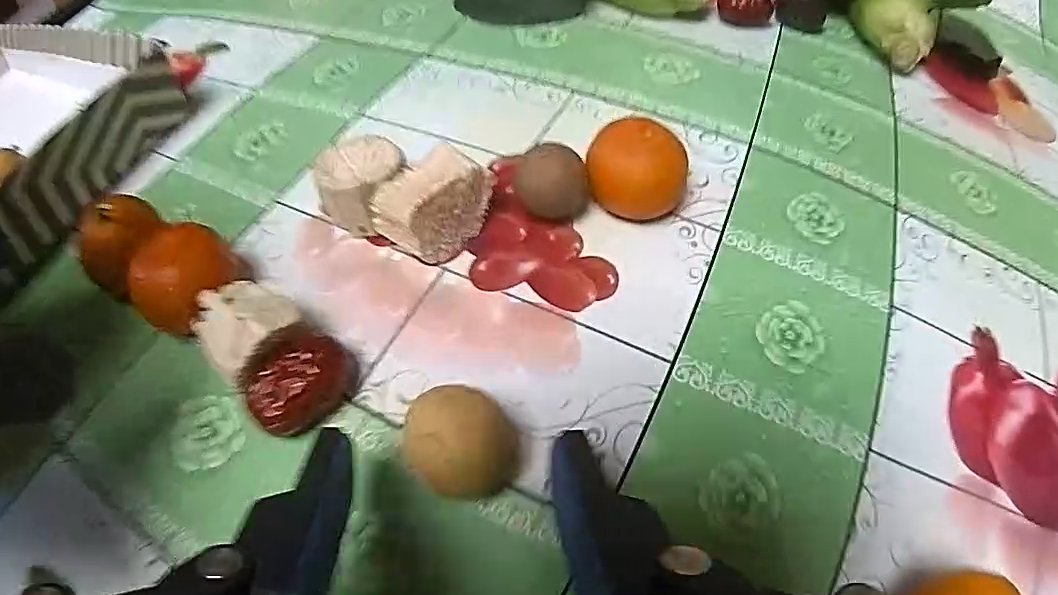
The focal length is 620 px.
**Question:** Along the viewing direction, how far away is the orange at (x=634, y=156) (meters)? Leave out the unit.
**Answer:** 0.163

**Question:** Quick one: is the round brown fruit at (x=551, y=174) under 0.0092 m wide?
**Answer:** No.

